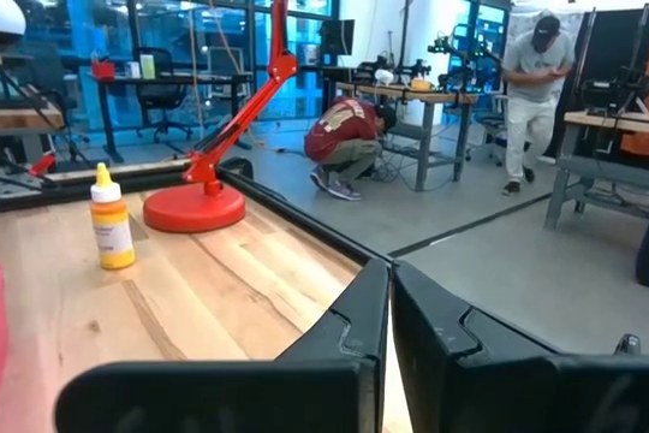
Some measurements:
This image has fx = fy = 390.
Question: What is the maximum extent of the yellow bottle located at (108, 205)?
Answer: The physical length of the yellow bottle located at (108, 205) comes to roughly 120mm.

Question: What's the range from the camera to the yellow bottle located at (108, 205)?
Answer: The depth of the yellow bottle located at (108, 205) is 425mm.

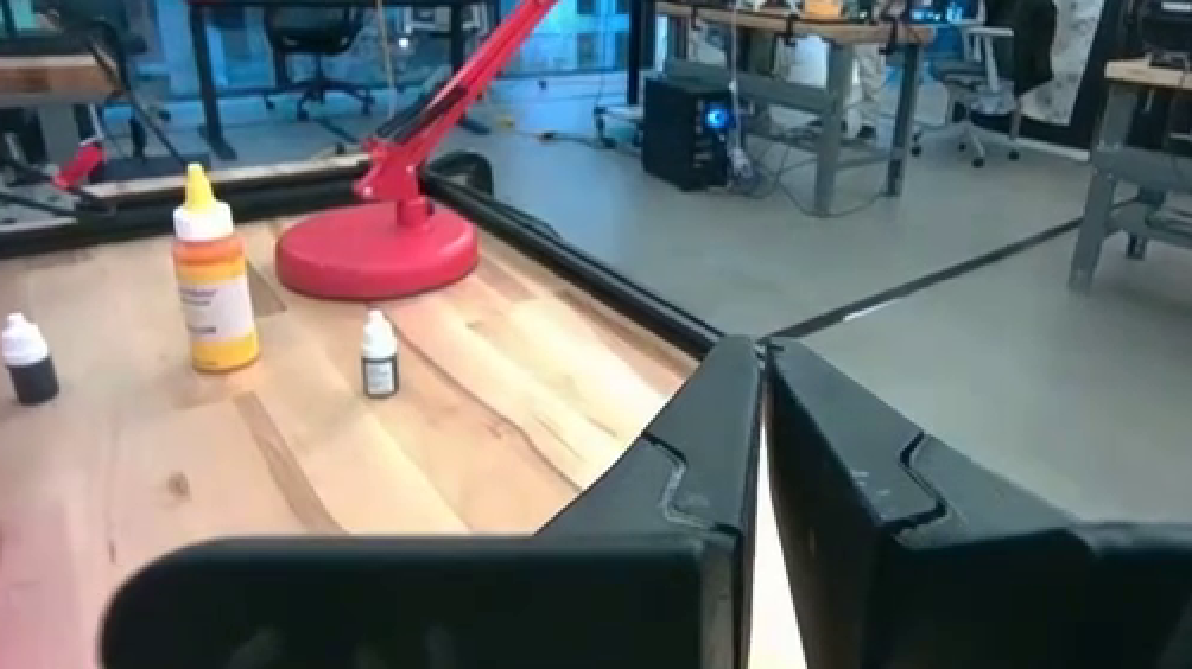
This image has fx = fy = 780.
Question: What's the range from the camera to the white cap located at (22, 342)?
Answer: The depth of the white cap located at (22, 342) is 399mm.

